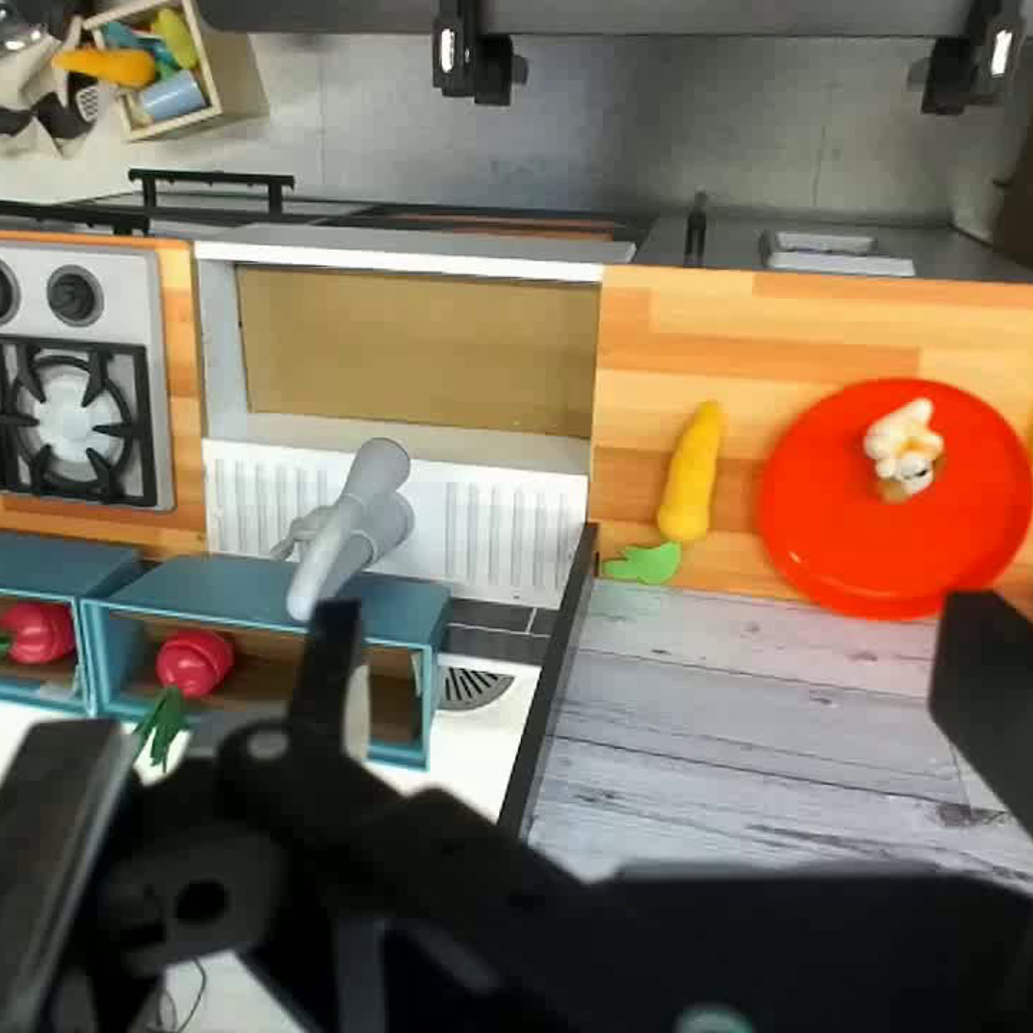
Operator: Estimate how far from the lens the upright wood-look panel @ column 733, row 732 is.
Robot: Approximately 66.1 centimetres.
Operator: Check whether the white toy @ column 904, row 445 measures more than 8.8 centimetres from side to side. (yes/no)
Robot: no
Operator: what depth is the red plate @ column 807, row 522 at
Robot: The camera is 78.7 centimetres from the red plate @ column 807, row 522.
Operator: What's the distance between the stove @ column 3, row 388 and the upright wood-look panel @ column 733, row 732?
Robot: ~69.0 centimetres
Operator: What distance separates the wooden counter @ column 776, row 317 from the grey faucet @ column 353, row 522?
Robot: They're about 33.3 centimetres apart.
